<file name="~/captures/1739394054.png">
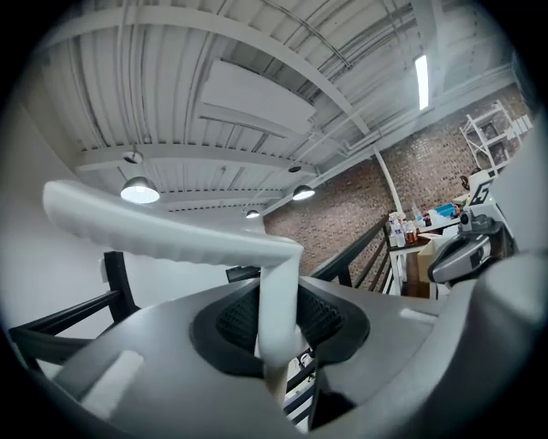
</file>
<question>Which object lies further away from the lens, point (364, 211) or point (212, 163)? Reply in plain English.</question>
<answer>Point (364, 211) is farther.</answer>
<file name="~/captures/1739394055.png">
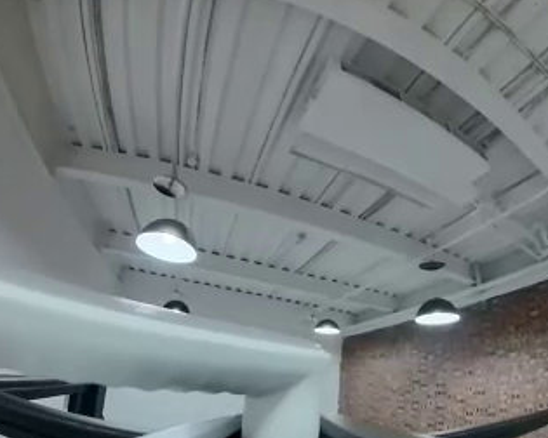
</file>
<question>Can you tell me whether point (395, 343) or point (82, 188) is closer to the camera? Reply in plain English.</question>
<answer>Closer: point (82, 188)</answer>
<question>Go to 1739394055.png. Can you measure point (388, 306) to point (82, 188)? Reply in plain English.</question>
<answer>Estimated: 571 cm.</answer>
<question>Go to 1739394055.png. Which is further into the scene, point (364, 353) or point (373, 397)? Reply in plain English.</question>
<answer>That would be point (364, 353).</answer>
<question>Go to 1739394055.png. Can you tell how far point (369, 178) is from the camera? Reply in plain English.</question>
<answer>Maybe 213 cm.</answer>
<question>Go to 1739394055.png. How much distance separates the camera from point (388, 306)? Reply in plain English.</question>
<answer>Roughly 506 cm.</answer>
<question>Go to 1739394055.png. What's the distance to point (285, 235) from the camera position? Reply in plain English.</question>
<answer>The depth is 366 cm.</answer>
